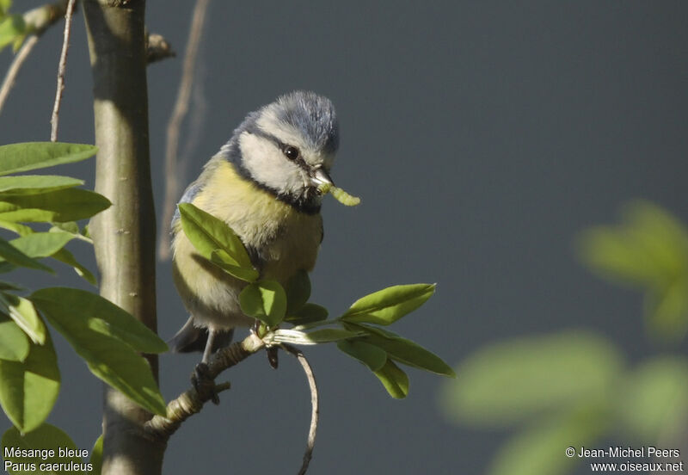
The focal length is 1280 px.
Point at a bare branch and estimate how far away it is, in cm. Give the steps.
Pixel: (204, 392)
Opposite edges: (153, 436), (255, 336)
Span in the image = sqrt((255 - 153)^2 + (436 - 336)^2) = 143 px
Real span: about 4.4 cm
Depth = focal length * real span / span in the image = 1280 * 4.4 / 143 = 39.4 cm
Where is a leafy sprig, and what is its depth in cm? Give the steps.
Pixel: (310, 314)
Opposite edges: (181, 224), (452, 376)
Span in the image = sqrt((452 - 181)^2 + (376 - 224)^2) = 311 px
Real span: about 9.3 cm
Depth = focal length * real span / span in the image = 1280 * 9.3 / 311 = 38.3 cm
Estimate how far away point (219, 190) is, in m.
0.527
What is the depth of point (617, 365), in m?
0.243
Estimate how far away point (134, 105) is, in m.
0.405
